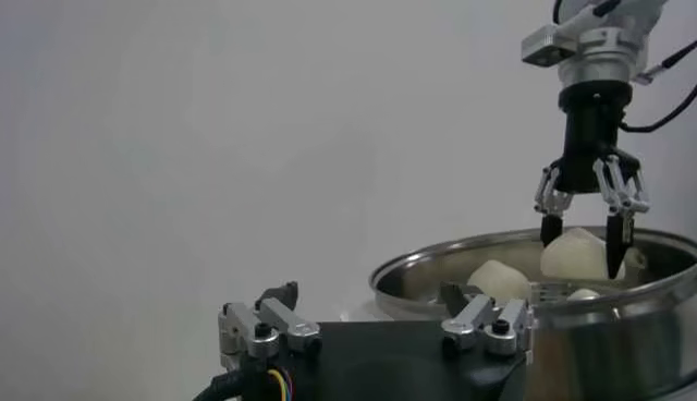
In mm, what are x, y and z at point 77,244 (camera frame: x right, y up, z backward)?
(-440, -65, -568)

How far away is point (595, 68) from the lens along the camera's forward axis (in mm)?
363

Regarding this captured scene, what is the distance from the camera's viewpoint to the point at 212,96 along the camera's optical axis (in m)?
0.60

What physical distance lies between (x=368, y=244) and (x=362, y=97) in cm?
27.0

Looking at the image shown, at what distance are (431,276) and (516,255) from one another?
120 millimetres

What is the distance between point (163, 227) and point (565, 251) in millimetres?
581

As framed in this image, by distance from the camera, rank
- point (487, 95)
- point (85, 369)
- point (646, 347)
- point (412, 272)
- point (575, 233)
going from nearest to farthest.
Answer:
point (646, 347) → point (575, 233) → point (412, 272) → point (85, 369) → point (487, 95)

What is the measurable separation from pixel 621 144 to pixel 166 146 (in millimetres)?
896

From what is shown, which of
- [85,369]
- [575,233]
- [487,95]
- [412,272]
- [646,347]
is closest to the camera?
[646,347]

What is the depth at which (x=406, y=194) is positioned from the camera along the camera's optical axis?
0.68m

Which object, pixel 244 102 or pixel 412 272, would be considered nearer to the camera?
pixel 412 272

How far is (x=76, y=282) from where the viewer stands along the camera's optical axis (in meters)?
0.57

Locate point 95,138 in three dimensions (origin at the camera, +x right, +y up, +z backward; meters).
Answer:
(-0.410, 0.104, -0.567)

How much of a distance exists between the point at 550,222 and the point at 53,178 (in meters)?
0.72

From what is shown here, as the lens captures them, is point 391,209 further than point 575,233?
Yes

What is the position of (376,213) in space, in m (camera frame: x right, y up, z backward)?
(0.045, -0.017, -0.668)

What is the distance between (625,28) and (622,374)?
0.32 metres

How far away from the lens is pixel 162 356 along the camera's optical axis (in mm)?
604

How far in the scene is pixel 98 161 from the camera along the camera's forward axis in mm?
569

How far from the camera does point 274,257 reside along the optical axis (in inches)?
24.95

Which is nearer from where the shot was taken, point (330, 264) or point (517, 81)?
point (330, 264)

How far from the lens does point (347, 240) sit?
659 millimetres

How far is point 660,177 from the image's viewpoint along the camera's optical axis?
774 mm
